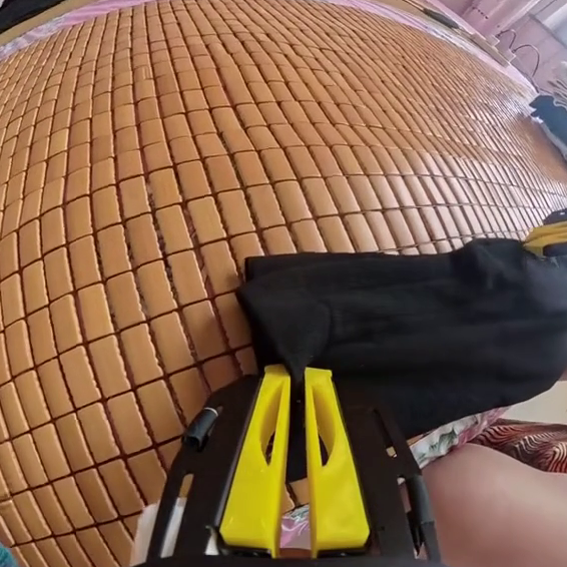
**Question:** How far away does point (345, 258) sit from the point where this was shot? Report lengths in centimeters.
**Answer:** about 25.0cm

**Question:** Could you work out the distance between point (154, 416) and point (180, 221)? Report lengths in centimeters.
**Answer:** about 15.9cm

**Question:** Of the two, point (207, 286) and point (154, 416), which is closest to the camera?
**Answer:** point (154, 416)

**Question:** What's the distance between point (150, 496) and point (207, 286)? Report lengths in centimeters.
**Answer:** about 17.0cm

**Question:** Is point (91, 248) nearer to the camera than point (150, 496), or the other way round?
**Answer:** point (150, 496)

